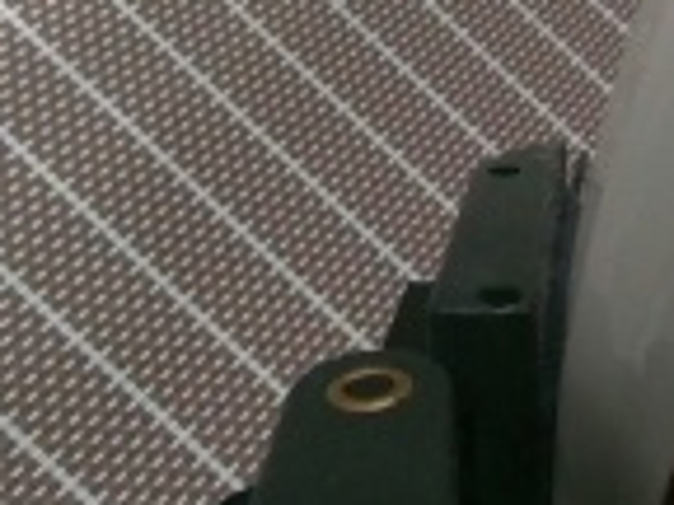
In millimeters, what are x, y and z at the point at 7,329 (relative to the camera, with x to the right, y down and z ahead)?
(-40, 9, 144)

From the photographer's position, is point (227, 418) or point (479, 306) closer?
point (479, 306)

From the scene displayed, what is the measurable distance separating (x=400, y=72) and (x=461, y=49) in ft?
0.039

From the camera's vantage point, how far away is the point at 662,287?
0.066 meters

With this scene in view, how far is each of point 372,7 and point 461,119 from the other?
2.4 cm

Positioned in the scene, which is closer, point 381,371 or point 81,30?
point 381,371

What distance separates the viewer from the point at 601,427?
0.242ft

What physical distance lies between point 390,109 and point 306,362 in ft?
0.139

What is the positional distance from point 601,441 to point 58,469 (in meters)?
0.084

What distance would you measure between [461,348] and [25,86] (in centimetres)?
10.1

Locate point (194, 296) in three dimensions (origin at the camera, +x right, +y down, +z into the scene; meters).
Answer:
(-0.018, 0.006, 0.149)

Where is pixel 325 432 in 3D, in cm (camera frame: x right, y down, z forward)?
(0.0, 1.1, 6.7)

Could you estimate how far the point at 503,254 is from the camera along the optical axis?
79 mm

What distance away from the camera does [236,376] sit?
0.480 ft

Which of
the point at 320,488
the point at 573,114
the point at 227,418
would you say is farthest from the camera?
the point at 573,114

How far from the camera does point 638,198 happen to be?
67 millimetres

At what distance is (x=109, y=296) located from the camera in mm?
147

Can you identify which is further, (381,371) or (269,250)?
(269,250)

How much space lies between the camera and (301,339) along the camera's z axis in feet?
0.490

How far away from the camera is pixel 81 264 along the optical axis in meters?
0.148

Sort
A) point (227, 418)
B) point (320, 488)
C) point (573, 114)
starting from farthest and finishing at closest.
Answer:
point (573, 114), point (227, 418), point (320, 488)

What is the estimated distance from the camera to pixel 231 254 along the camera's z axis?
15.2 cm

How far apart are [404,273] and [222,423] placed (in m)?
0.033
